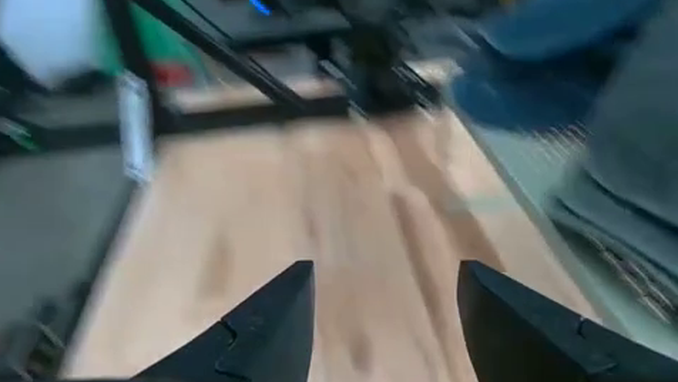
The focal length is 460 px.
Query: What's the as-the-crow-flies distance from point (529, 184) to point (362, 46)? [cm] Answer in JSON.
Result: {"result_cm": 45.0}
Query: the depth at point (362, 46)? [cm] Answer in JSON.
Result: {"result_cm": 68.7}
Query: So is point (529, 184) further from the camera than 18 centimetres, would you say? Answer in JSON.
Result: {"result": true}
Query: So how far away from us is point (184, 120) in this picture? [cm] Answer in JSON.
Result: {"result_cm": 76.2}
